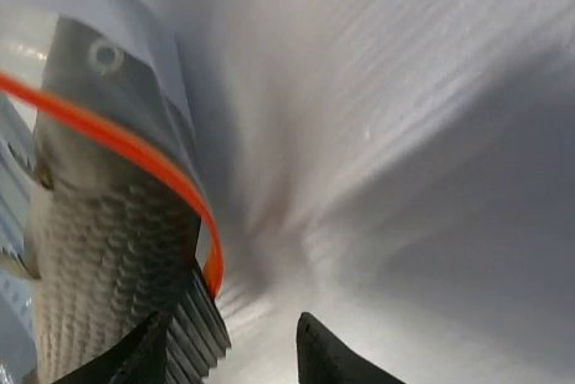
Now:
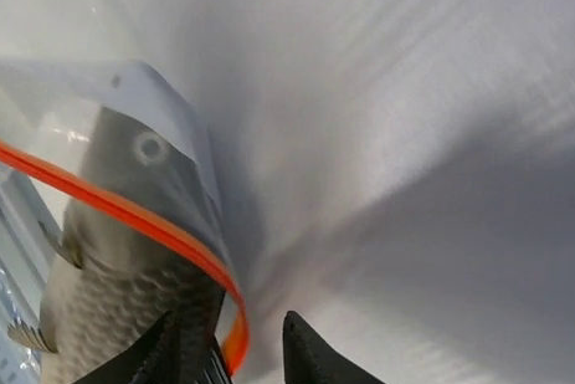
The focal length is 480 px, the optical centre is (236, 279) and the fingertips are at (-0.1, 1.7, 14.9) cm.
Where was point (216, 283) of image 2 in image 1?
[183, 200]
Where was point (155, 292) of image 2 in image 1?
[125, 210]
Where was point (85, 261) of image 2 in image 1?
[54, 182]
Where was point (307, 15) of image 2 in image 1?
out of view
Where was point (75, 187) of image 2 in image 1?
[31, 98]
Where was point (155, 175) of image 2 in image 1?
[112, 84]
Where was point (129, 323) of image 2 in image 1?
[102, 243]
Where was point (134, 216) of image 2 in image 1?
[90, 124]
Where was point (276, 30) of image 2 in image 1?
out of view
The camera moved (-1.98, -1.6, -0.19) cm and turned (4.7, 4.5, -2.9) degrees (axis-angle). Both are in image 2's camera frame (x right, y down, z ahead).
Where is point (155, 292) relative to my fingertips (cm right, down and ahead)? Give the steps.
Same point in image 1: (125, 210)
Lens distortion: small
With the camera's turn undone = (125, 210) rotated by (-4.7, -4.5, 2.9) degrees = (88, 242)
Shift in x = 88 - 155 = -67 px
Pixels from centre = 88 - 236 = -148 px
Depth = (focal length × move right - pixels from centre × move ahead) / shift = (480 × (-1.98) - (-148) × (-0.19)) / (-67) = (-950.4 - 28.12) / (-67) = -978.52 / (-67) = 14.6 cm
Right of the camera = (x - centre x) × depth / focal length = (155 - 236) × 14.6 / 480 = -2.5 cm
Down from the camera = (y - centre y) × depth / focal length = (292 - 279) × 14.6 / 480 = 0.4 cm
Offset = (right, down, depth) - fingertips = (-2.5, 0.4, 14.6) - (-0.1, 1.7, 14.9) = (-2.4, -1.3, -0.3) cm
Between the fingers? maybe
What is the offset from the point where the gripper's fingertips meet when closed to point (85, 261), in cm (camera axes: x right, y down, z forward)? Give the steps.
Same point in image 1: (54, 182)
Lens distortion: small
With the camera's turn undone = (54, 182) rotated by (-4.7, -4.5, 2.9) degrees = (17, 210)
Shift in x = 17 - 85 = -68 px
Pixels from centre = 17 - 236 = -219 px
Depth = (focal length × move right - pixels from centre × move ahead) / shift = (480 × (-1.98) - (-219) × (-0.19)) / (-68) = (-950.4 - 41.61) / (-68) = -992.01 / (-68) = 14.6 cm
Right of the camera = (x - centre x) × depth / focal length = (85 - 236) × 14.6 / 480 = -4.6 cm
Down from the camera = (y - centre y) × depth / focal length = (261 - 279) × 14.6 / 480 = -0.5 cm
Offset = (right, down, depth) - fingertips = (-4.6, -0.5, 14.6) - (-0.1, 1.7, 14.9) = (-4.5, -2.2, -0.3) cm
Between the fingers? maybe
